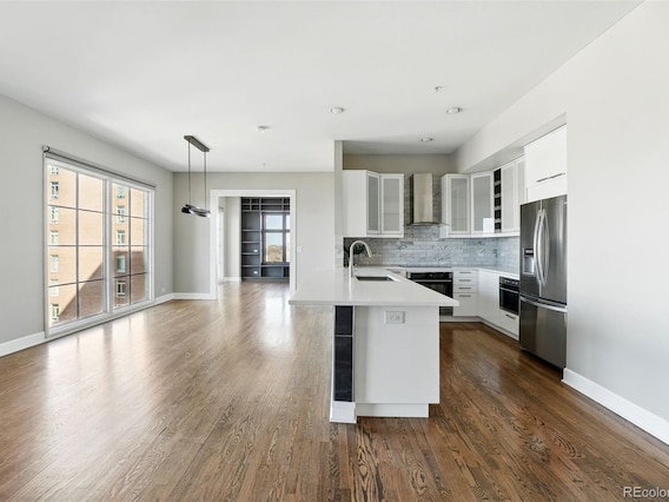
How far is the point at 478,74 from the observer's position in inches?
128

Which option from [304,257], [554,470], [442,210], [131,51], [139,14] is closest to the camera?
[554,470]

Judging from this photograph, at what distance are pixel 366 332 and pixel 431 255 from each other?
3884mm

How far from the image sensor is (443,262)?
594 cm

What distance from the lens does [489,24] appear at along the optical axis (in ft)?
8.20

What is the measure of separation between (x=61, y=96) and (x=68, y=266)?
225 cm

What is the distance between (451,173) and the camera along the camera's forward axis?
19.0ft

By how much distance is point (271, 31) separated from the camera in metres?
2.55

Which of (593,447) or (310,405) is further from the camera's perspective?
(310,405)

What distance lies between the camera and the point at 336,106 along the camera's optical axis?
3.97m

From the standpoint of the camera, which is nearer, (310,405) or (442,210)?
(310,405)

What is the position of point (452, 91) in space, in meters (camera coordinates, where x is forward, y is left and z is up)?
(3.61, -1.18, 1.60)

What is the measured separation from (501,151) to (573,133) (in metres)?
1.34

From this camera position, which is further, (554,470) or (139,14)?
(139,14)

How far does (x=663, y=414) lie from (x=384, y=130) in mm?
3898

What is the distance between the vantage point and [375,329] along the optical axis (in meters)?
2.38

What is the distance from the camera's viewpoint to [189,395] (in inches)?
107

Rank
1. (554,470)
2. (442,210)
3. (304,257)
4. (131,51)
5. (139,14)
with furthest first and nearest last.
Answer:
(304,257) → (442,210) → (131,51) → (139,14) → (554,470)

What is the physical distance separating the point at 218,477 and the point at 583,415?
240 centimetres

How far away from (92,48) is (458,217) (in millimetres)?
4907

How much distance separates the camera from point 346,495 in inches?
64.8

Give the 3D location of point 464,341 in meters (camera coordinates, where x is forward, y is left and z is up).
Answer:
(4.44, -1.60, -1.11)

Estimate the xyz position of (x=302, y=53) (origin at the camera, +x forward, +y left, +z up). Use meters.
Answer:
(2.85, 0.26, 1.58)
